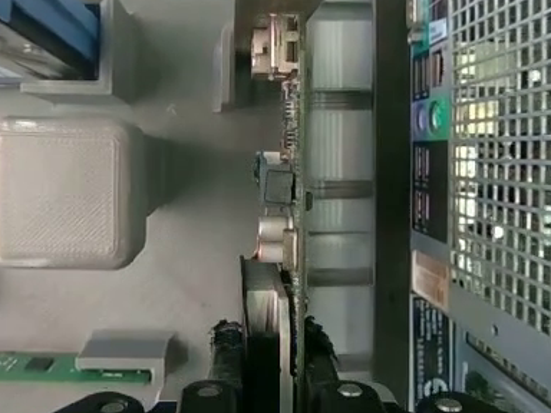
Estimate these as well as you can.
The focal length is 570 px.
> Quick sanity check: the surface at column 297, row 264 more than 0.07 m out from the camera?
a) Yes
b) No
a
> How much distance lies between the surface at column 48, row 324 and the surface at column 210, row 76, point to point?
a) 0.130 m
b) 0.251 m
a
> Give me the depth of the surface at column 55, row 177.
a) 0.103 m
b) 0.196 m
a
